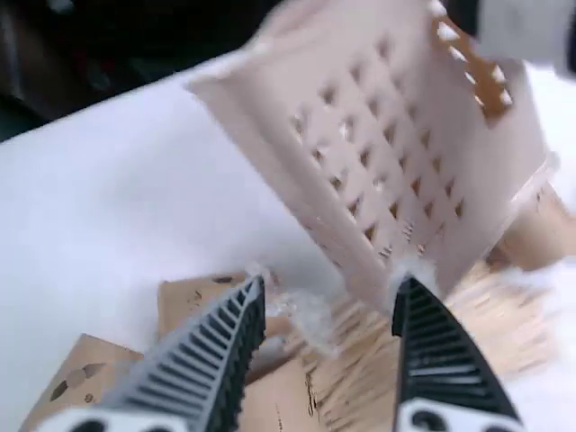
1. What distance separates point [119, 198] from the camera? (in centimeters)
37.8 centimeters
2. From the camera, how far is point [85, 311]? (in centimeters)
35.2 centimeters
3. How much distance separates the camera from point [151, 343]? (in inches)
13.4 inches
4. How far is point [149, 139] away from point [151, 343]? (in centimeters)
18.6 centimeters
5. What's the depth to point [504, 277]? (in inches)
12.4 inches
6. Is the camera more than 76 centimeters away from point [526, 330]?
No
